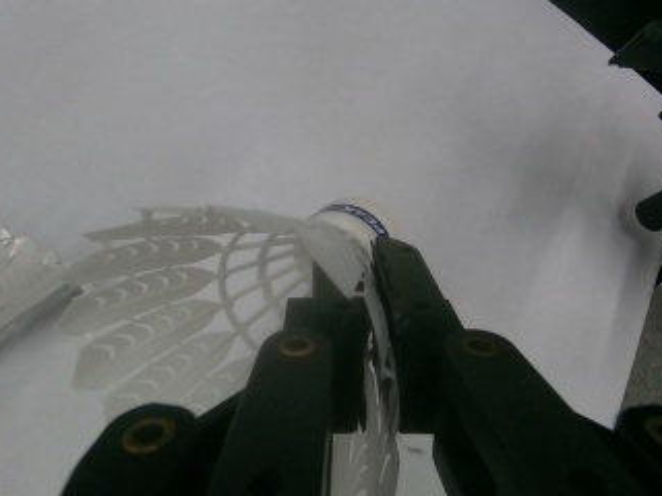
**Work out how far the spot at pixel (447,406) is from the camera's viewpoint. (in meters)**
I'd say 0.072 m.

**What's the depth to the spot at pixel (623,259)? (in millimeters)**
About 330 mm from the camera.

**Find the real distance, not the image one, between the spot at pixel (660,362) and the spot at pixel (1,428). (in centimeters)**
Around 149.5 cm.

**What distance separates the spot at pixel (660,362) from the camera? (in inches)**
The spot at pixel (660,362) sits about 48.6 in away.

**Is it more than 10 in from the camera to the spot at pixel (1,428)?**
Nope.

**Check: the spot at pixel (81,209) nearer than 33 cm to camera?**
Yep.

